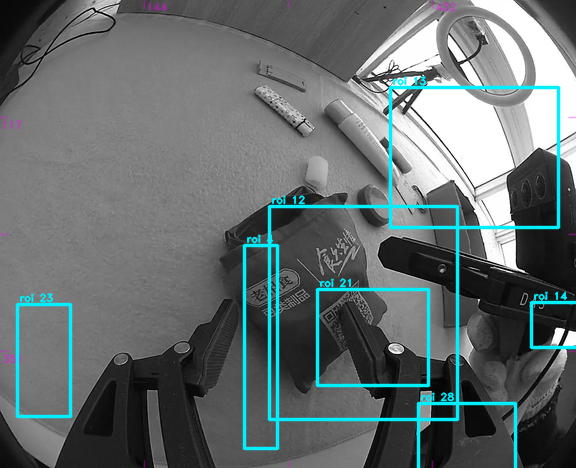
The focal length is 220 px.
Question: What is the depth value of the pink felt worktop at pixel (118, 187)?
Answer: ~4.5 inches.

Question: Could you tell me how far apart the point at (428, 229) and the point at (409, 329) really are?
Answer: ~7.2 inches.

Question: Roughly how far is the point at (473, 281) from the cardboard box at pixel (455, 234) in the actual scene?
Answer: ~11.4 inches.

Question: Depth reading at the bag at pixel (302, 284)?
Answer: ~4.7 inches.

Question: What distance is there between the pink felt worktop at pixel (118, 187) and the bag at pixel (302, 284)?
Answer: ~5.5 inches.

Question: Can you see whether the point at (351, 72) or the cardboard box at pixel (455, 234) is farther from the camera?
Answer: The point at (351, 72).

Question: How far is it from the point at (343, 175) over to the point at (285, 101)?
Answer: ~4.4 inches.

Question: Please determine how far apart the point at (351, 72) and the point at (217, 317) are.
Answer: ~19.6 inches.

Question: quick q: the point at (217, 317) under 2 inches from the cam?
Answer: Nope.

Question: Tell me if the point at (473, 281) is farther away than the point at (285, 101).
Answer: Nope.

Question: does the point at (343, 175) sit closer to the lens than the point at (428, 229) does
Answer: Yep.

